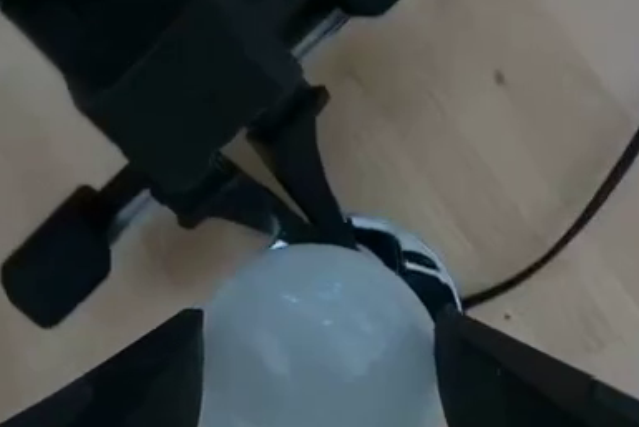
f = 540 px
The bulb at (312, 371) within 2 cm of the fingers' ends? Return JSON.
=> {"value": true}
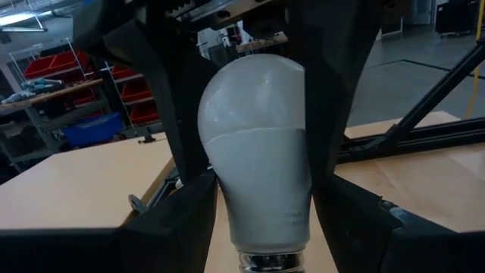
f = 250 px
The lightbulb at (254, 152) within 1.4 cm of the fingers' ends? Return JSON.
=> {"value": false}
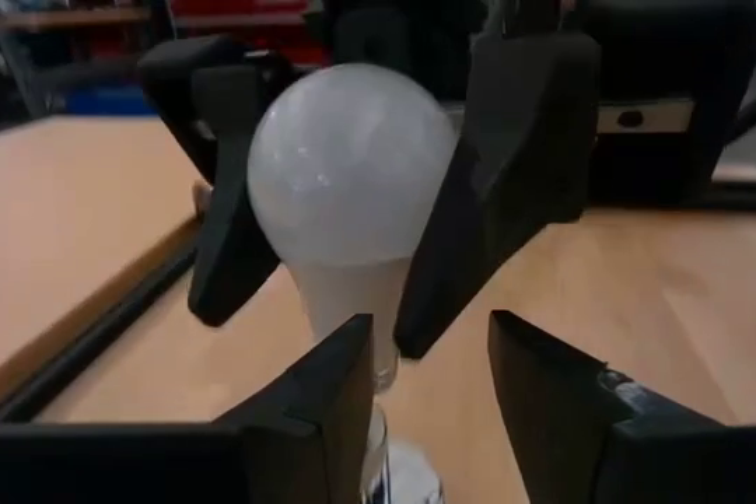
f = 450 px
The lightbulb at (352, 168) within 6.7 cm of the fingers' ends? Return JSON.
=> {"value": true}
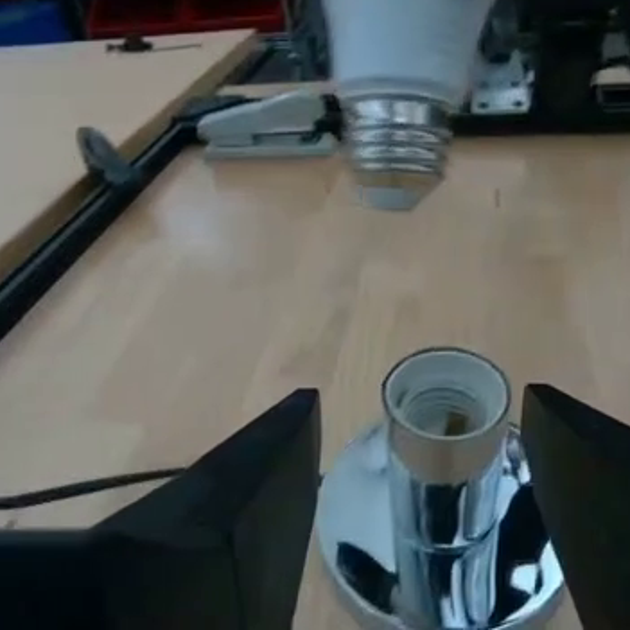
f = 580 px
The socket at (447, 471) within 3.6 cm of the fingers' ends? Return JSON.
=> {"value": false}
